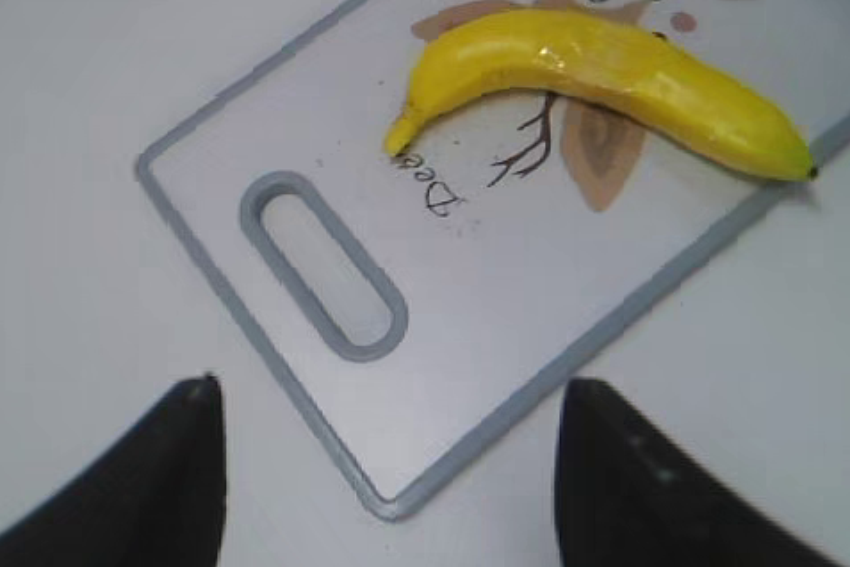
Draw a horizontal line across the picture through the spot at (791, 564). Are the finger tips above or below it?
Above

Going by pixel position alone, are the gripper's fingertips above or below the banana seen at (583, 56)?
Below

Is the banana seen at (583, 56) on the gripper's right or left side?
Right

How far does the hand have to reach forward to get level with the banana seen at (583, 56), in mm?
About 296 mm

